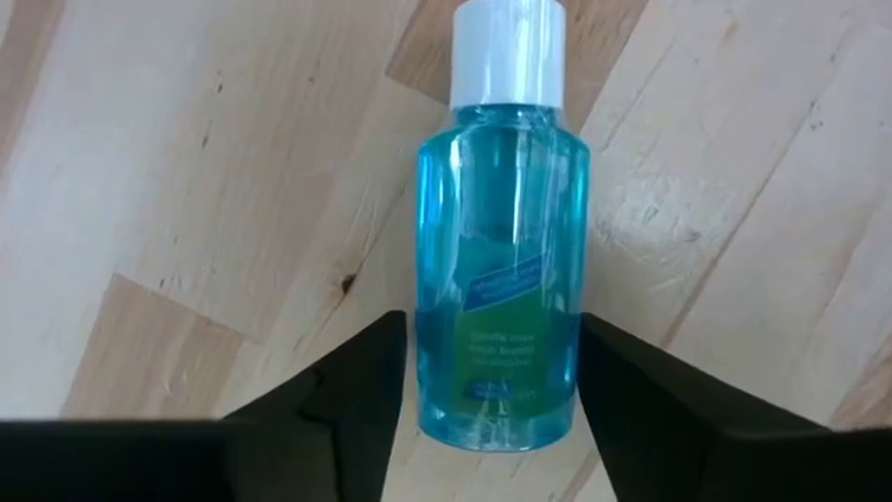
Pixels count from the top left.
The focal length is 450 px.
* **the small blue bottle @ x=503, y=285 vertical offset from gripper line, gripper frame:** 0.019 m up
